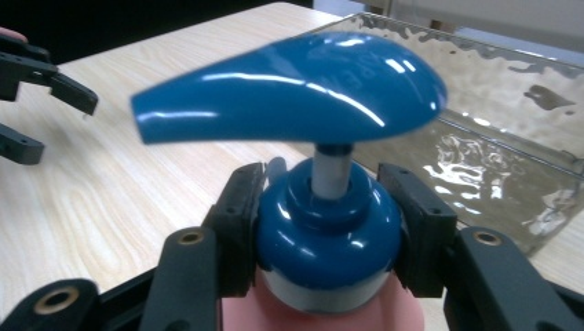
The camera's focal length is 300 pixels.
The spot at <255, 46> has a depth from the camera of 18.9 inches.
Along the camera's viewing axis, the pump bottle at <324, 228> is 2.7 inches out.
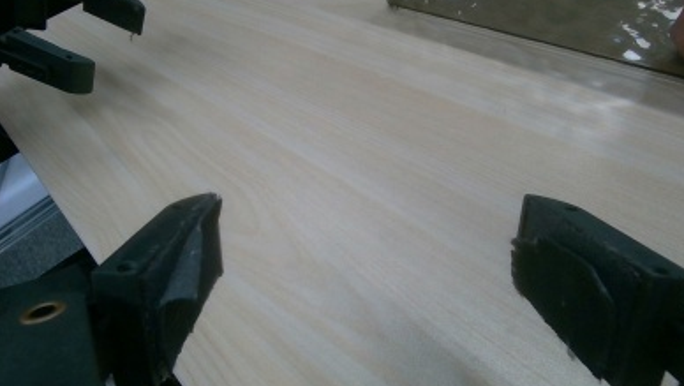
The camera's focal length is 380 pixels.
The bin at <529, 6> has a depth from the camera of 8.8 inches.
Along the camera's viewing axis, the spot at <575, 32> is 8.5 inches out.
